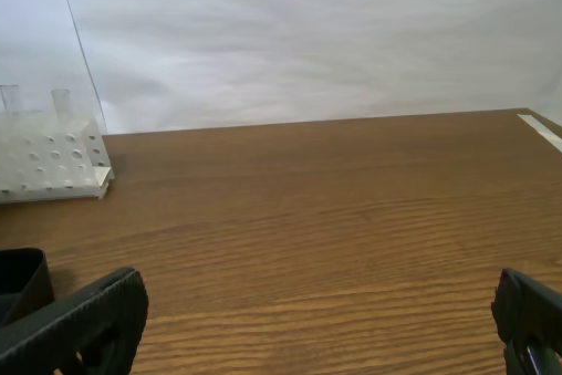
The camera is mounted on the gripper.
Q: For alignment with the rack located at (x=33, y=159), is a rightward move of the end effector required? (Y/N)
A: N
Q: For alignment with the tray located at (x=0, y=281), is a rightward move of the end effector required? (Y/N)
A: N
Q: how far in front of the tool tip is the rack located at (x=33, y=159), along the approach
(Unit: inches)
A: 10in from the fingertips.
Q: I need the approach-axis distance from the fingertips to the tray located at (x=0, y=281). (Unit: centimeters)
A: Looks like 12cm.
